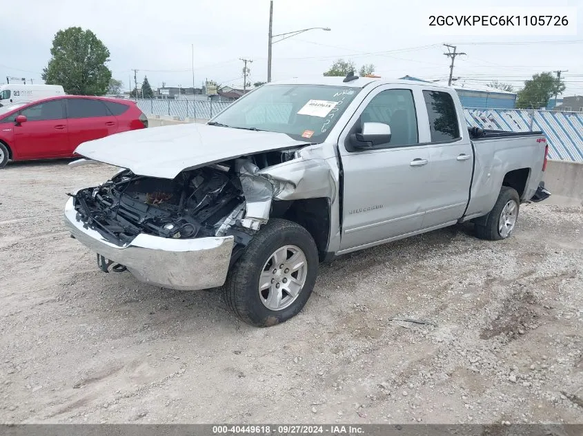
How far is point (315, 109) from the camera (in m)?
4.40
